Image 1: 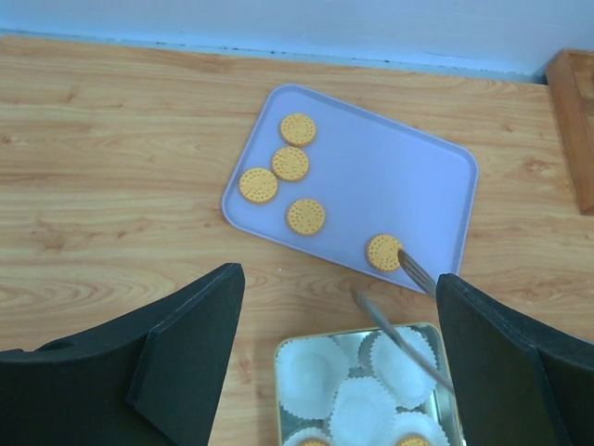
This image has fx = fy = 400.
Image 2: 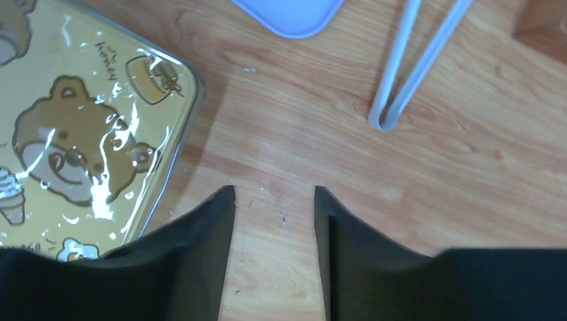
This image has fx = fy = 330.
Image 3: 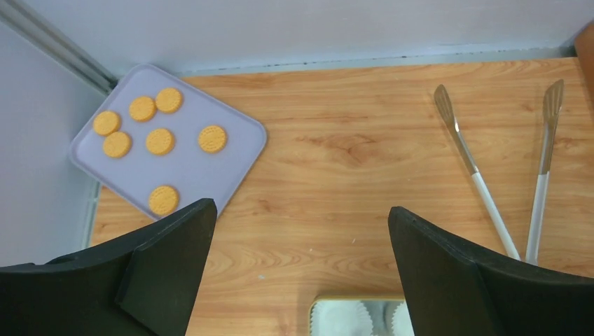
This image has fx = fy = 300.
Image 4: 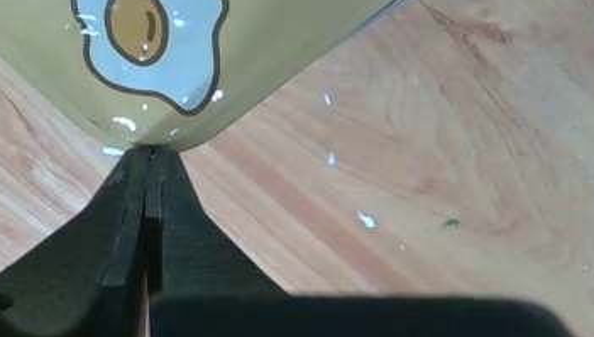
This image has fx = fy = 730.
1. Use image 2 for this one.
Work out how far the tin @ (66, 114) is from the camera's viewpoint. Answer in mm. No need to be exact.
209 millimetres
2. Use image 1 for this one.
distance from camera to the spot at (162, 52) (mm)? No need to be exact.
571 millimetres
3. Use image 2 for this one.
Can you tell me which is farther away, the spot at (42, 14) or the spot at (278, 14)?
The spot at (278, 14)
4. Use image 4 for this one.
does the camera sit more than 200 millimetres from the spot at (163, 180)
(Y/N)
N
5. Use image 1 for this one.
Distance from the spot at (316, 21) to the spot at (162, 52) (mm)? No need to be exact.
216 millimetres
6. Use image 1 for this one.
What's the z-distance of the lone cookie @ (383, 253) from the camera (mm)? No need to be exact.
489 millimetres
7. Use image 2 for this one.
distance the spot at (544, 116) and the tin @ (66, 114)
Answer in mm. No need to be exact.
420 millimetres
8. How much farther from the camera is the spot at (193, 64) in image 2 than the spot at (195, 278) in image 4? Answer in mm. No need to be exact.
189 millimetres
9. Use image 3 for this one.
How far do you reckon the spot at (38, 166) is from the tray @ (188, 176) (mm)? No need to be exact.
219 millimetres
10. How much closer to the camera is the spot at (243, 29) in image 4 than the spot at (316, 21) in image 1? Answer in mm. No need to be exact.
420 millimetres
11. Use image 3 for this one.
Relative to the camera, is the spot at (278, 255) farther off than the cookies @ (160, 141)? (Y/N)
N
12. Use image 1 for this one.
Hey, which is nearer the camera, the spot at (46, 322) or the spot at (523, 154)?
The spot at (46, 322)
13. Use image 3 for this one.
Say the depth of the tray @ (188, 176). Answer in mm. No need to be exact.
500 millimetres
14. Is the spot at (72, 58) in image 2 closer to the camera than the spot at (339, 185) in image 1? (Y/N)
Y
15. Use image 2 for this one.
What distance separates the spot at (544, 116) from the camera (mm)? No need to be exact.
323 millimetres
